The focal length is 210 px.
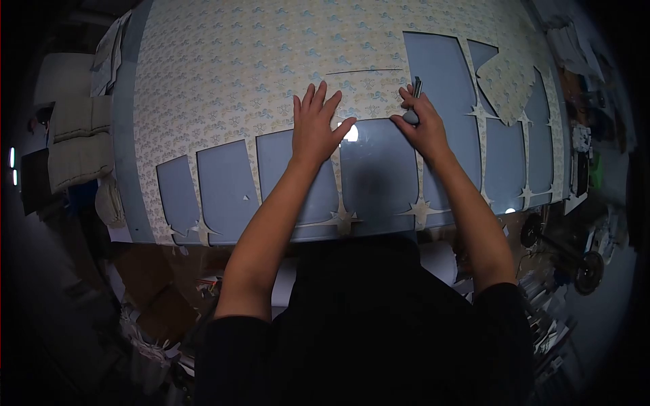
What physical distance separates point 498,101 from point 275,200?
59.5 centimetres

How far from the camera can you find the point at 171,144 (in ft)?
1.49

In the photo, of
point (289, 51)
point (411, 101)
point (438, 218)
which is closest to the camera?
point (411, 101)

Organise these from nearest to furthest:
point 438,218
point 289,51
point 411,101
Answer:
point 411,101 < point 289,51 < point 438,218

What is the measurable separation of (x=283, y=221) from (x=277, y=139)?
8.12 inches

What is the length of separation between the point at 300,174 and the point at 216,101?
0.30 m

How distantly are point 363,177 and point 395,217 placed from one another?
0.12 meters

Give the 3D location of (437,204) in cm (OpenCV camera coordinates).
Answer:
(26.3, 1.1, 43.9)

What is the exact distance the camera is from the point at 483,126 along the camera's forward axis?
37.6 centimetres

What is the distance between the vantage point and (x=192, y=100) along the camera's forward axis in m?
0.42

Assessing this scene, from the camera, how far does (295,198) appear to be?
36.4 cm

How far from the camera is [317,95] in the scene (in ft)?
1.24

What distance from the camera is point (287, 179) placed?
1.216 ft

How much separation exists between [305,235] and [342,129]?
25.5 cm

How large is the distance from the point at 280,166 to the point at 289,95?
0.535ft

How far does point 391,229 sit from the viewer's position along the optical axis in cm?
46.3

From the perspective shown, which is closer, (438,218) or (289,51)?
(289,51)

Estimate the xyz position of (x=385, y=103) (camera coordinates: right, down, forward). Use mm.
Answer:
(127, -204, 393)

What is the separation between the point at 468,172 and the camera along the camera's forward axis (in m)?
0.42

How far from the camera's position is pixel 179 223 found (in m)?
0.51

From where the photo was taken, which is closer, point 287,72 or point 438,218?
point 287,72

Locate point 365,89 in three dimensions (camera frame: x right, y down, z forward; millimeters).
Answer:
(85, -233, 390)
